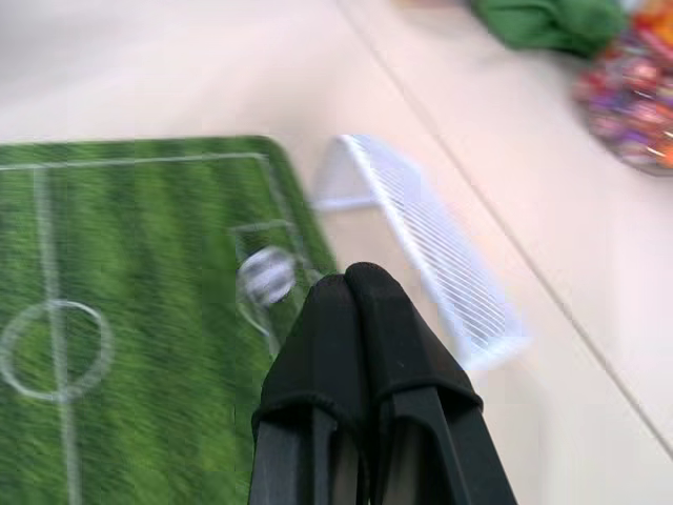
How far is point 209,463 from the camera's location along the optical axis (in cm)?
14.3

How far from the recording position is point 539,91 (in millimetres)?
400

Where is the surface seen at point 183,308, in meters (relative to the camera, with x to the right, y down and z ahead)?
(-0.061, 0.023, 0.171)

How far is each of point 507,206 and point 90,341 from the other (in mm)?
252

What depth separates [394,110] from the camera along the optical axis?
11.98 inches

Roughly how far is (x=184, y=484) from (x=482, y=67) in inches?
15.94

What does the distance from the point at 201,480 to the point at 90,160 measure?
153 mm

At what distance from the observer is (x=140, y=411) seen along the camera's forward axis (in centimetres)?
14.5

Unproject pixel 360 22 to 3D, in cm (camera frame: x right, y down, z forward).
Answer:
(2.6, -20.4, 36.8)

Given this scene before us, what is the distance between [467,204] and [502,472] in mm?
230

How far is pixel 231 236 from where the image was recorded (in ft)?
0.649

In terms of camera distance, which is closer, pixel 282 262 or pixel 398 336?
pixel 398 336

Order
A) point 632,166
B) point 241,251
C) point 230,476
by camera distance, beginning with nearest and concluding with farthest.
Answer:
point 230,476
point 241,251
point 632,166

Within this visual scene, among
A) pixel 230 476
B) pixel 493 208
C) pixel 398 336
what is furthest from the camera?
pixel 493 208

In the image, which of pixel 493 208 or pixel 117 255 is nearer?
pixel 117 255

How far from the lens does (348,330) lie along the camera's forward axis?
7.0 centimetres

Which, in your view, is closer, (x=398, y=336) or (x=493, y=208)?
(x=398, y=336)

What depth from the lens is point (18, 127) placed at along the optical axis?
0.659 ft

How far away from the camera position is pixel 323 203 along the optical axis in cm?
22.9

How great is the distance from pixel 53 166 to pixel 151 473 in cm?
14.4

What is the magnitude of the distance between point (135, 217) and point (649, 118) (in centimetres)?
40.4

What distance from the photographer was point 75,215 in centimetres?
18.1

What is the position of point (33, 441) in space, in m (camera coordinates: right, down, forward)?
(-0.095, 0.061, 0.132)
